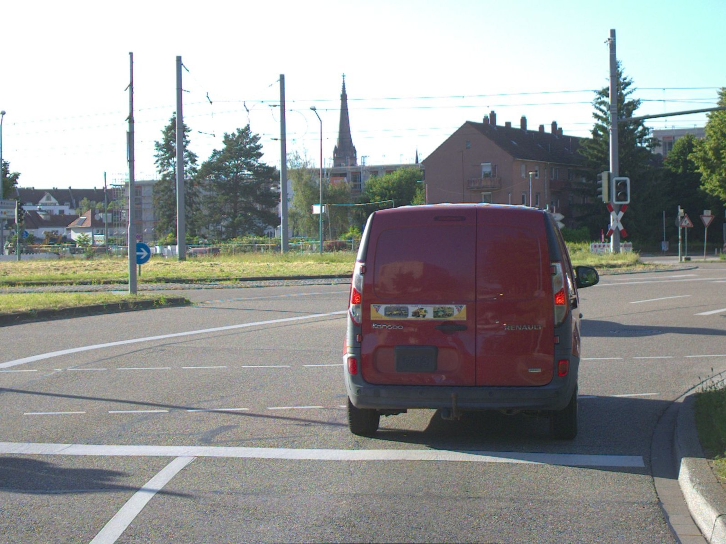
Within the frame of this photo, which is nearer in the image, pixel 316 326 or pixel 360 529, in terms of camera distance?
pixel 360 529

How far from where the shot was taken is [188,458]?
10.5 m

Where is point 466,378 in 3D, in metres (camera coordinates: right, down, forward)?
(0.72, 0.74, 10.81)

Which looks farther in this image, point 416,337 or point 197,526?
point 416,337

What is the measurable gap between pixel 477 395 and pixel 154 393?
475cm

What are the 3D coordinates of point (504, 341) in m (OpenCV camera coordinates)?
(0.98, 0.48, 10.78)

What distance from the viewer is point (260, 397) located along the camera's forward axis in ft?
47.3

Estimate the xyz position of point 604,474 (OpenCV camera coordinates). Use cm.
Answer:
(157, 130, 1007)

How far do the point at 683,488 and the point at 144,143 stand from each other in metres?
23.5

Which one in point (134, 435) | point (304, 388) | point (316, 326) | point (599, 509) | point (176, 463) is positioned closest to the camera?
point (599, 509)

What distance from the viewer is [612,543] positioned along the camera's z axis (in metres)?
7.85

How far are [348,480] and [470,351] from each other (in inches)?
61.6

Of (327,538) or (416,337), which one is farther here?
(416,337)

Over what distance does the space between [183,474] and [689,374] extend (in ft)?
28.2

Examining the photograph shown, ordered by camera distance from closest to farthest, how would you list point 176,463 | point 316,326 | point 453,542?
point 453,542, point 176,463, point 316,326

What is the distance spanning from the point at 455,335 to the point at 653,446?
1.83 m

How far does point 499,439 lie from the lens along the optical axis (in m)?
11.7

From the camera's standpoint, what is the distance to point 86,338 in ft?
72.0

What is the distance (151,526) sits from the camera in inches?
323

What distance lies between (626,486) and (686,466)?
0.89m

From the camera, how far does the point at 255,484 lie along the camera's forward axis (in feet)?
31.2

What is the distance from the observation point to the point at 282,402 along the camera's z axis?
46.1 feet

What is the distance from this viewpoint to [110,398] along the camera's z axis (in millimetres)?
14201
